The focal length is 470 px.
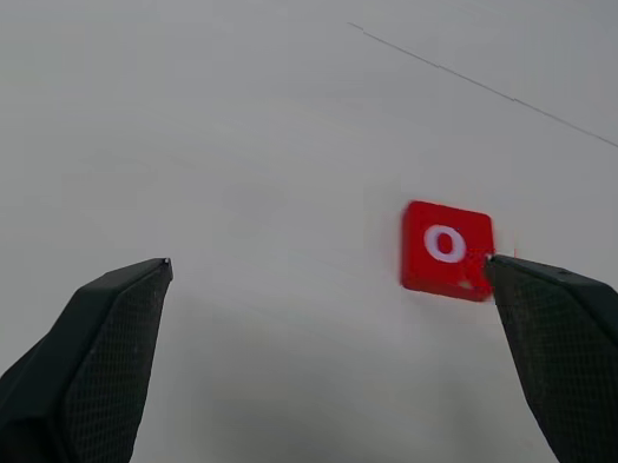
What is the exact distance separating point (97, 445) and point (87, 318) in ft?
0.058

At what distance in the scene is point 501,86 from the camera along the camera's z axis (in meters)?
0.221

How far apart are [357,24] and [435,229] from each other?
121mm

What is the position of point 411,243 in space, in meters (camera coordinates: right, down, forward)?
(0.033, 0.004, 0.155)

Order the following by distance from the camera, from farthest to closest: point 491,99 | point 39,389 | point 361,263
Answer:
point 491,99 > point 361,263 > point 39,389

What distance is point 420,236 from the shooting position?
0.157 metres

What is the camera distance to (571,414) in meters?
0.075

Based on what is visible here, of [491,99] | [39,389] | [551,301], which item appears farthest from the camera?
[491,99]

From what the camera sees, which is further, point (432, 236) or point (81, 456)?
point (432, 236)

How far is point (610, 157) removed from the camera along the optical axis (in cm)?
20.8

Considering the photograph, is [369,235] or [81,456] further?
[369,235]

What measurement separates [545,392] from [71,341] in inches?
3.05

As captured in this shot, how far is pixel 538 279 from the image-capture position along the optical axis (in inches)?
3.35

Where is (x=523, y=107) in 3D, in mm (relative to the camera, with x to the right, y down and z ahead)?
(97, -56, 215)

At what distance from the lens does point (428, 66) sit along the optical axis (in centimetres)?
21.7

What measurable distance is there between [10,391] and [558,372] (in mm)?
82

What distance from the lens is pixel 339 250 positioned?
15.4 centimetres

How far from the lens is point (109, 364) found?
67 mm

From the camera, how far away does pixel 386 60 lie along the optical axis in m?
0.214

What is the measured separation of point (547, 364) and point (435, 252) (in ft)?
0.244

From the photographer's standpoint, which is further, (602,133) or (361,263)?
(602,133)

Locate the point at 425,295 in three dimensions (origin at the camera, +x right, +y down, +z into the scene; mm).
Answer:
(37, 20, 151)
